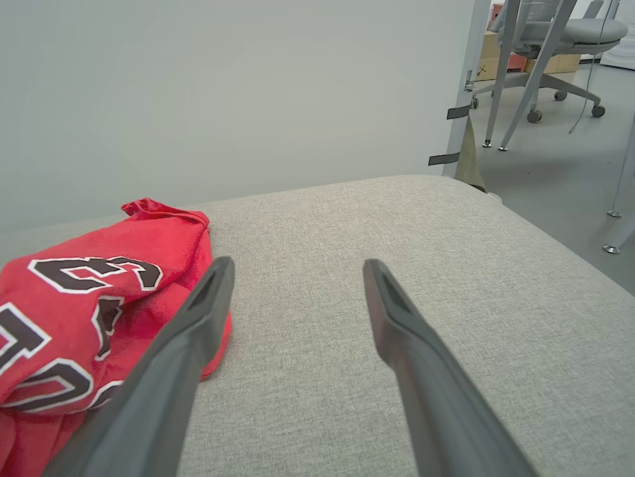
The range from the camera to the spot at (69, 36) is 45 cm.
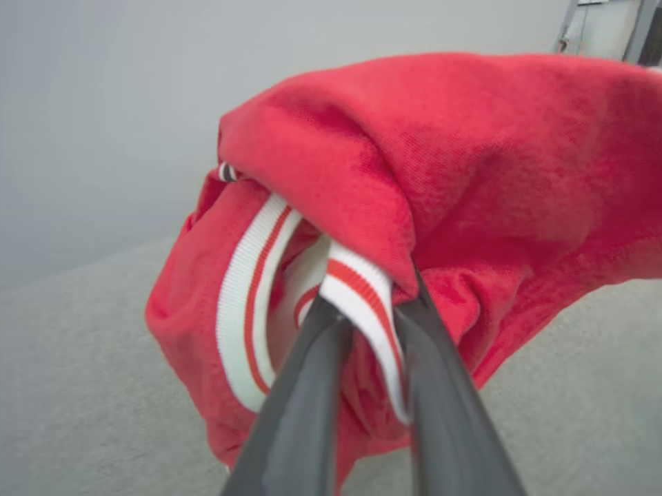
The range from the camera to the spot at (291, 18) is 47 cm.
